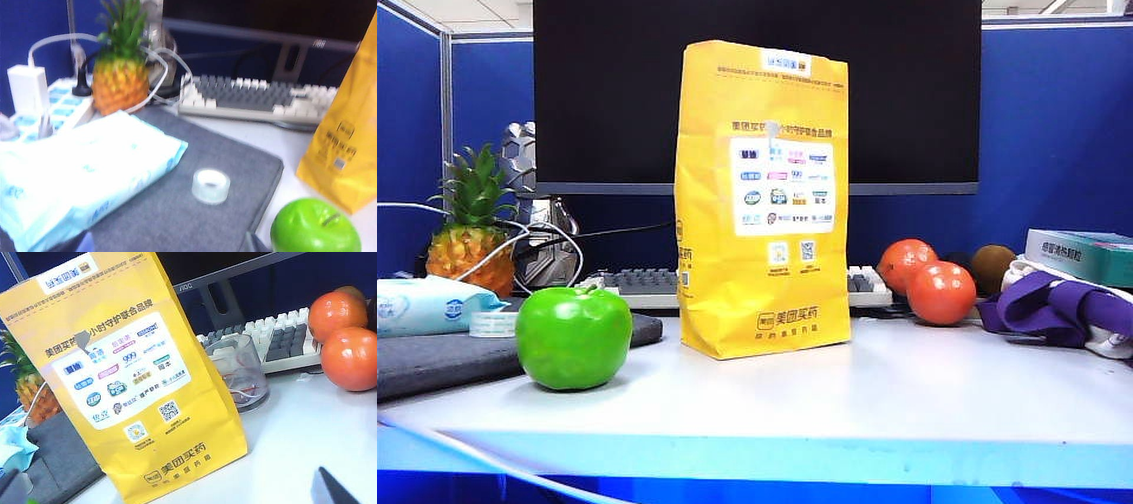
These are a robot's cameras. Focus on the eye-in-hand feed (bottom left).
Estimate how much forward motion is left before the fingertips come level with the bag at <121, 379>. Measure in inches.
9 inches

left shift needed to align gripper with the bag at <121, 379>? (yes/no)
Yes

